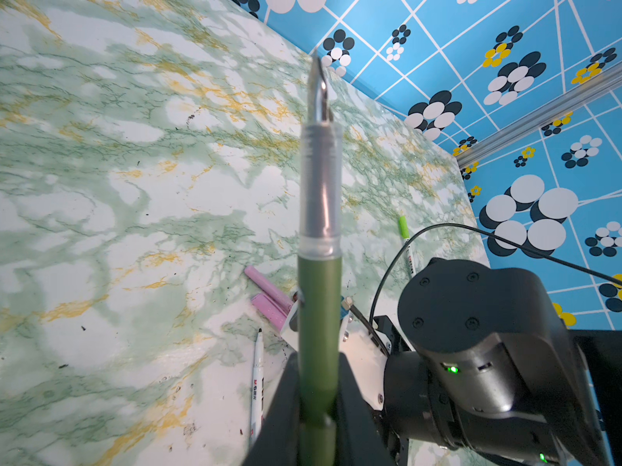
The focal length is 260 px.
Query: What is the depth value of the spot at pixel (x=338, y=103)?
Result: 0.508 metres
Query: How much farther into the scene does the spot at pixel (x=508, y=21) lie than the spot at pixel (x=478, y=449)?
Result: 0.322 metres
Query: Camera distance of the spot at pixel (x=253, y=248)?
Result: 0.303 metres
Query: is the camera less than 0.2 metres away from the spot at pixel (x=512, y=294)
Reply YES or NO.
Result: YES
Query: Distance of the spot at pixel (x=136, y=123) from the lens?
Result: 0.266 metres
Query: Please determine how far apart the spot at pixel (x=512, y=294) and the spot at pixel (x=136, y=123) are.
Result: 0.340 metres
Query: Find the distance between the spot at pixel (x=116, y=197) and the camera.
Result: 0.237 metres
